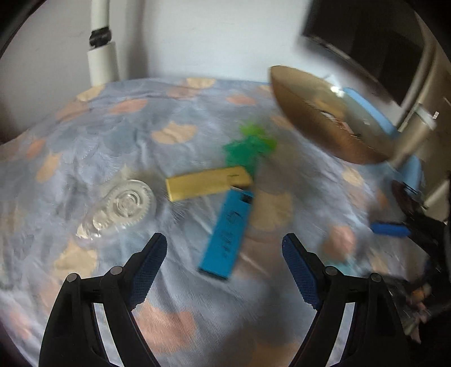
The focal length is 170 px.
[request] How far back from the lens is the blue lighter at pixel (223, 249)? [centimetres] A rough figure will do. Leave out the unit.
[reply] 13
